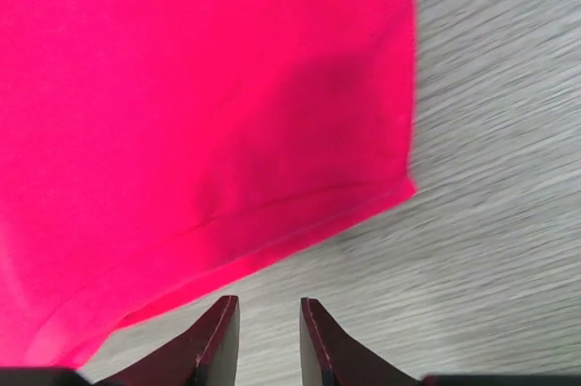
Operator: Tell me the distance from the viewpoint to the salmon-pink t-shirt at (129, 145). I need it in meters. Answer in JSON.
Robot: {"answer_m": 0.161}
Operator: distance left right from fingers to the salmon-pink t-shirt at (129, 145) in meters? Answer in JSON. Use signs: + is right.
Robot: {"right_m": -0.050}
